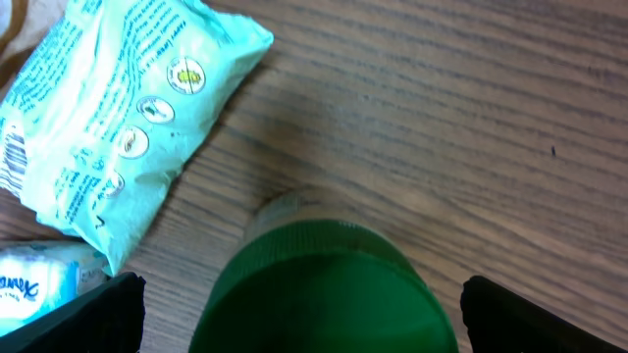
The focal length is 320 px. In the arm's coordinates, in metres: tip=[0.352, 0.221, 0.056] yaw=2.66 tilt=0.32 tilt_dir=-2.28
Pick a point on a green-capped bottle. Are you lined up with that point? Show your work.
Green-capped bottle: pixel (324, 288)
Going straight down, the gripper lands at: (310, 291)
Gap right in the picture ~ 0.001 m
Gap up in the picture ~ 0.013 m
Picture right, in the arm's axes = (cos(yaw), sin(yaw)) = (cos(2.66), sin(2.66)) = (-0.886, 0.463)
Picture up, in the arm's axes = (-sin(yaw), cos(yaw)) = (-0.463, -0.886)
Move = gap right * picture right + gap up * picture up = 0.001 * (-0.886, 0.463) + 0.013 * (-0.463, -0.886) = (-0.007, -0.011) m
Goal = tip + move = (0.352, 0.221) + (-0.007, -0.011) = (0.345, 0.210) m
Distance to move = sqrt((-0.007)**2 + (-0.011)**2) = 0.013 m
Lined up (within 0.02 m)? 0.013 < 0.02, so yes
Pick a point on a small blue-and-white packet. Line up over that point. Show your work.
Small blue-and-white packet: pixel (35, 279)
Going straight down, the gripper lands at: (310, 291)
Gap right in the picture ~ -0.108 m
Gap up in the picture ~ -0.011 m, after correcting for the viewing angle (in raw pixels, the point is above the landing spot)
Picture right, in the arm's axes = (cos(yaw), sin(yaw)) = (cos(2.66), sin(2.66)) = (-0.886, 0.463)
Picture up, in the arm's axes = (-sin(yaw), cos(yaw)) = (-0.463, -0.886)
Move = gap right * picture right + gap up * picture up = -0.108 * (-0.886, 0.463) + (-0.011) * (-0.463, -0.886) = (0.101, -0.040) m
Goal = tip + move = (0.352, 0.221) + (0.101, -0.040) = (0.453, 0.181) m
Distance to move = sqrt(0.101**2 + (-0.040)**2) = 0.109 m
Lined up before moving (within 0.02 m)? 0.109 >= 0.02, so no
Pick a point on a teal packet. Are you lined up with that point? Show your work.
Teal packet: pixel (108, 127)
Going straight down, the gripper lands at: (310, 291)
Gap right in the picture ~ -0.076 m
Gap up in the picture ~ 0.049 m
Picture right, in the arm's axes = (cos(yaw), sin(yaw)) = (cos(2.66), sin(2.66)) = (-0.886, 0.463)
Picture up, in the arm's axes = (-sin(yaw), cos(yaw)) = (-0.463, -0.886)
Move = gap right * picture right + gap up * picture up = -0.076 * (-0.886, 0.463) + 0.049 * (-0.463, -0.886) = (0.045, -0.079) m
Goal = tip + move = (0.352, 0.221) + (0.045, -0.079) = (0.397, 0.142) m
Distance to move = sqrt(0.045**2 + (-0.079)**2) = 0.091 m
Lined up (within 0.02 m)? 0.091 >= 0.02, so no
